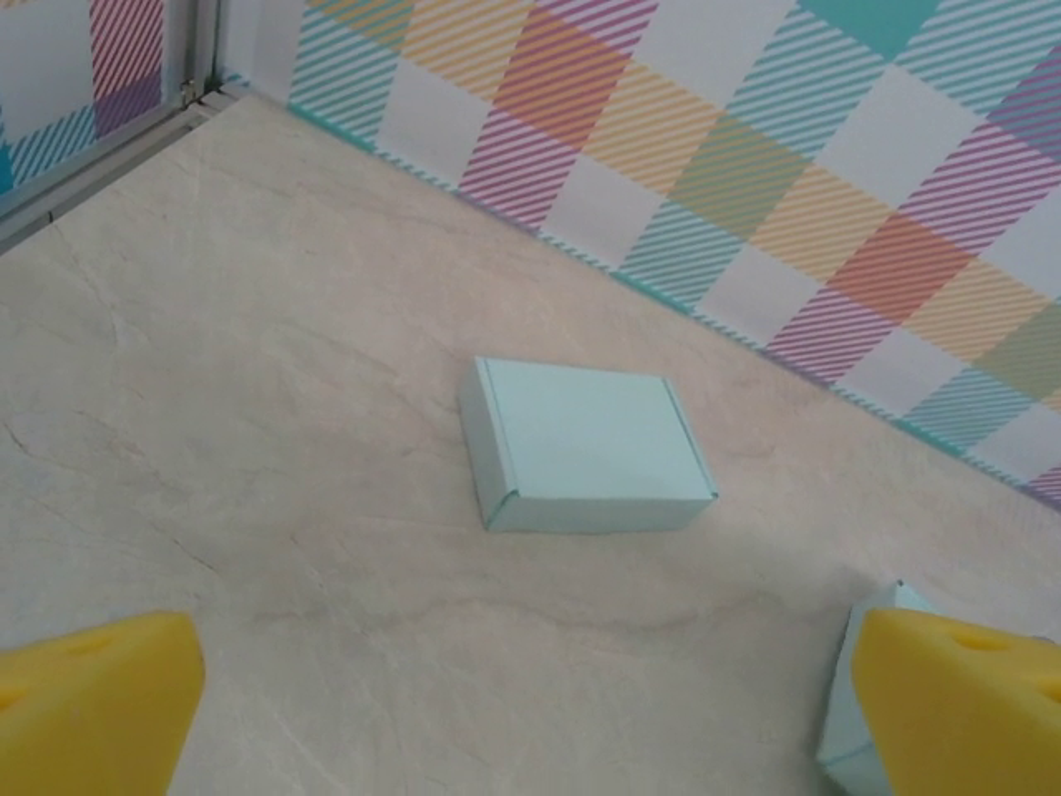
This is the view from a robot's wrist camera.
The breadth of the closed paper box is about 11.1 centimetres.
Taking its longest dimension, the closed paper box measures about 16.0 centimetres.
As the crow flies, the closed paper box near (589, 450) to the marbled table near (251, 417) is 20.0 centimetres.
